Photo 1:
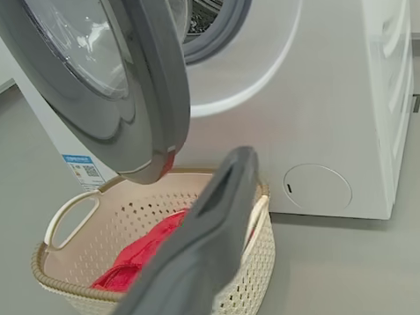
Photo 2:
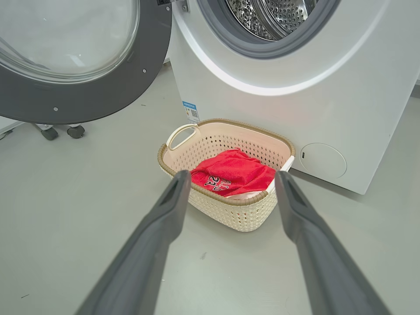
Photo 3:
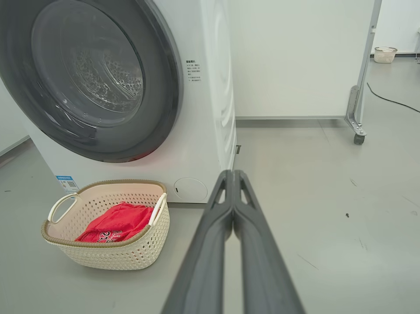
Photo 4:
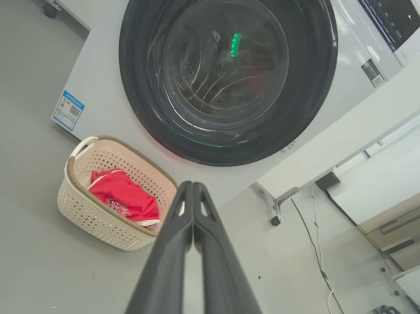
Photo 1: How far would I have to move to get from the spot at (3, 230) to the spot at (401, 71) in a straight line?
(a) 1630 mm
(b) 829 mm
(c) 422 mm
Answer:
b
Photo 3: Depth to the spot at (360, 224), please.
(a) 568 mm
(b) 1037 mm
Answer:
a
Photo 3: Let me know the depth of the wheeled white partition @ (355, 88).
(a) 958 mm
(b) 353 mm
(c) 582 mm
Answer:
a
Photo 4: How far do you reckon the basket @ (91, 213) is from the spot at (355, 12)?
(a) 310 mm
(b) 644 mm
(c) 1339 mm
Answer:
b
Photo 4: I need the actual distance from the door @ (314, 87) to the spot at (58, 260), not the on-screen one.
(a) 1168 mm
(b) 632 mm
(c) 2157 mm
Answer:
b
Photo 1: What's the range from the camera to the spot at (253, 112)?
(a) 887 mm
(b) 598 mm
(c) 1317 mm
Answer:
b
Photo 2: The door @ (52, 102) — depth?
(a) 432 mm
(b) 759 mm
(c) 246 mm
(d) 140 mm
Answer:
a
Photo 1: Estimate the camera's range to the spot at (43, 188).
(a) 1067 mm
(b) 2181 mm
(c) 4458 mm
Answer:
a
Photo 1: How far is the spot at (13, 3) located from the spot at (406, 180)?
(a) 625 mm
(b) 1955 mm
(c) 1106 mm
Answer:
a
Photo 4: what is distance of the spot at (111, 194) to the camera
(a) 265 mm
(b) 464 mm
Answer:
b
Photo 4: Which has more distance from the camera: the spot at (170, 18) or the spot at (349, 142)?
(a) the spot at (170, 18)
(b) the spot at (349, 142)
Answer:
b
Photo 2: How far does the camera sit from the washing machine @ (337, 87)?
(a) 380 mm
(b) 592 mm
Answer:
a
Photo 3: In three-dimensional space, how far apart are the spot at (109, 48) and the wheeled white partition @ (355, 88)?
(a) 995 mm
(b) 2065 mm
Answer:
a
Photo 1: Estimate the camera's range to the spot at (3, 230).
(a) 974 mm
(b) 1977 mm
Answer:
a
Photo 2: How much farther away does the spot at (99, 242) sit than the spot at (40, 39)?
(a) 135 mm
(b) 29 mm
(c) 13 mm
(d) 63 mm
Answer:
a
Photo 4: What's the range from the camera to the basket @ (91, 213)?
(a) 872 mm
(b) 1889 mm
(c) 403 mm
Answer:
c
